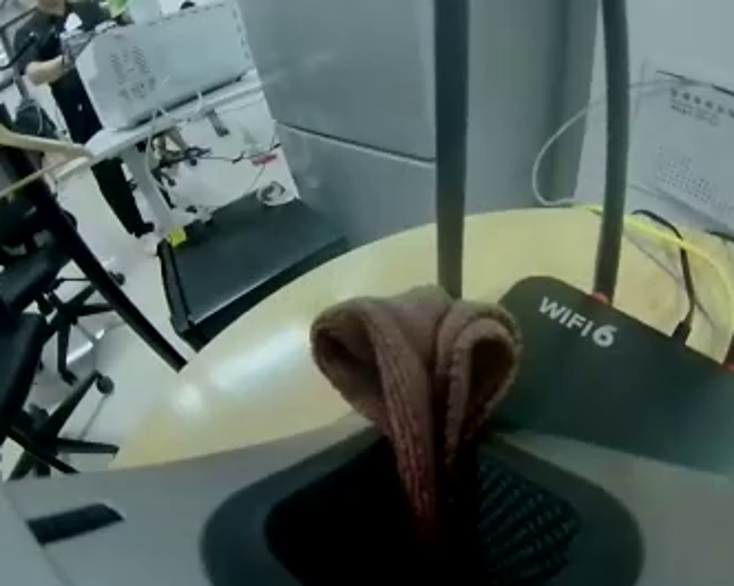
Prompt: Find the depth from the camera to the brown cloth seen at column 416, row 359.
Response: About 9.1 cm from the camera.

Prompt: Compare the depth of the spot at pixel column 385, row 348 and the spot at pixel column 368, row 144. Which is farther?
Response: That's the spot at pixel column 368, row 144.

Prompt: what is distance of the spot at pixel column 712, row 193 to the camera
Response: 31.2 cm, roughly.

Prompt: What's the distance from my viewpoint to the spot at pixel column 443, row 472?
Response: About 9.1 cm from the camera.

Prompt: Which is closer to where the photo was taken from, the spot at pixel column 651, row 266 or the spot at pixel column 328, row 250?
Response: The spot at pixel column 651, row 266, I think.

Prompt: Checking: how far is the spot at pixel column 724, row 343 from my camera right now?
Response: Close to 13.8 cm.

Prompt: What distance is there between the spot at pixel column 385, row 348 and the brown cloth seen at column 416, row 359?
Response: I get 0.9 cm.

